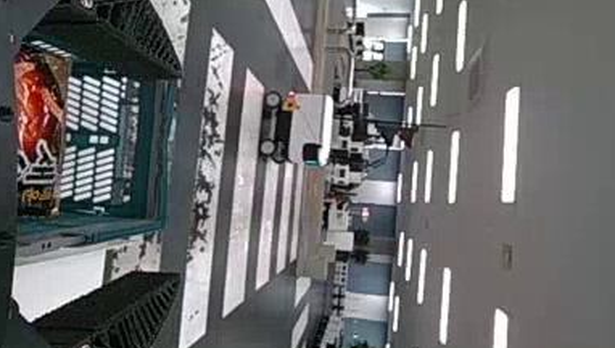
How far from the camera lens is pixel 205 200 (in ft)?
8.377

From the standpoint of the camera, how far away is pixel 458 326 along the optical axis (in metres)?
5.131

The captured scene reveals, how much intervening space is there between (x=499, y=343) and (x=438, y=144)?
4.703 metres

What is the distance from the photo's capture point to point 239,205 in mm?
3230

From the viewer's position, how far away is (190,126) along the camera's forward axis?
89.21 inches

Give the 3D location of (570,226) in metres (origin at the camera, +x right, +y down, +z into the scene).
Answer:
(1.998, 0.399, 2.616)

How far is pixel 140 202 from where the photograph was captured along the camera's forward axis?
39.9cm

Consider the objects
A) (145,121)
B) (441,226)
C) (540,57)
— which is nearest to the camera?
(145,121)

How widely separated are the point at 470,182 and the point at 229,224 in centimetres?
377.2

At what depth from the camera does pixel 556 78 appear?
3.020 meters

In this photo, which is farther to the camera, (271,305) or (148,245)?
(271,305)

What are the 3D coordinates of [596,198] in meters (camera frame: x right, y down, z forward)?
(1.978, 0.172, 2.358)

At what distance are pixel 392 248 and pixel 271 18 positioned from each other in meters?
10.916

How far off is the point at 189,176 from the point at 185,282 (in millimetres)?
724

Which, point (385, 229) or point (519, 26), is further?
point (385, 229)

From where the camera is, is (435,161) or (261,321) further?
(435,161)

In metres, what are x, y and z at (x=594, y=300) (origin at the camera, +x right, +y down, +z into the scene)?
(1.905, 0.840, 2.281)

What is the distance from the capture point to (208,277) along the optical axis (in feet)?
8.833

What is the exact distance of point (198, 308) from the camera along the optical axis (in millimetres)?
2564

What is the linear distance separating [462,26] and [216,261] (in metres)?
6.037

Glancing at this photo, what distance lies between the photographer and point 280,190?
474.9 centimetres

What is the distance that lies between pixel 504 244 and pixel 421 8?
10.024m

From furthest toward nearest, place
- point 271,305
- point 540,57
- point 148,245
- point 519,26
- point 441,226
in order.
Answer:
point 441,226 → point 271,305 → point 519,26 → point 540,57 → point 148,245
